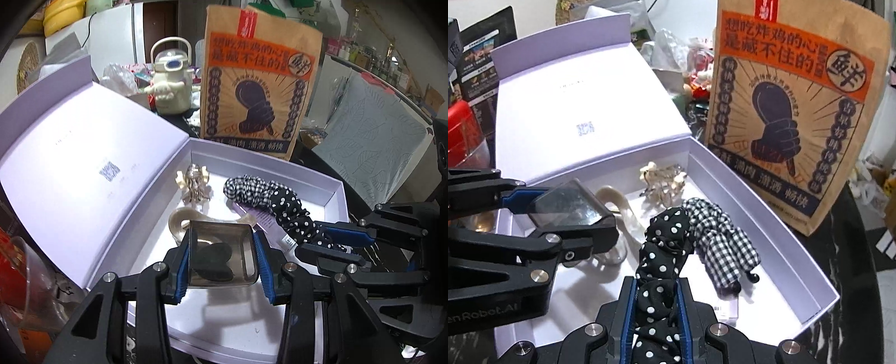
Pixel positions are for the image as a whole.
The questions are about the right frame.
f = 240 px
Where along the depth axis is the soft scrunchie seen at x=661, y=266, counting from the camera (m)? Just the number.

0.109

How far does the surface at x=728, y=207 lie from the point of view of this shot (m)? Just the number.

0.234

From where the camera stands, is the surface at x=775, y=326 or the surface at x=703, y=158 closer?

surface at x=775, y=326

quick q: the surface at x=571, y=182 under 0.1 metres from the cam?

no

